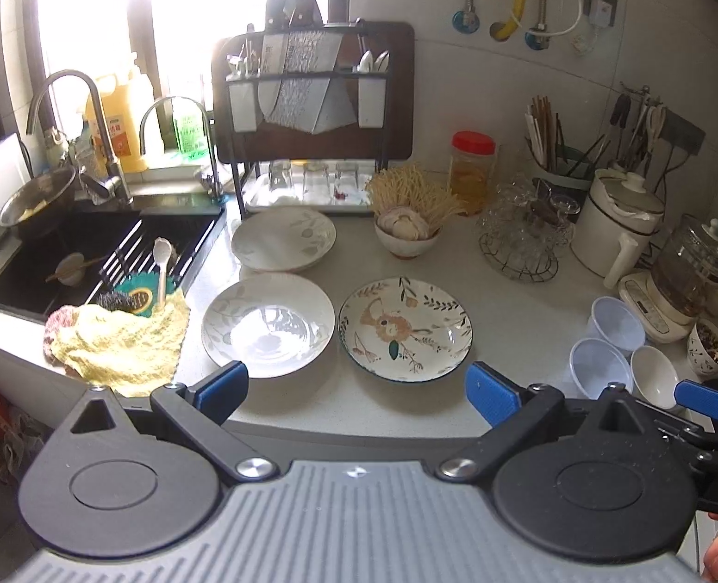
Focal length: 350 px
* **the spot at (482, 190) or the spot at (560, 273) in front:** The spot at (560, 273).
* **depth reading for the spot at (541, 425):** 76mm.
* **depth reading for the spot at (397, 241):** 544mm.
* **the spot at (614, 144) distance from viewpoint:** 608mm.
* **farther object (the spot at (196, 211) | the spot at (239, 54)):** The spot at (196, 211).
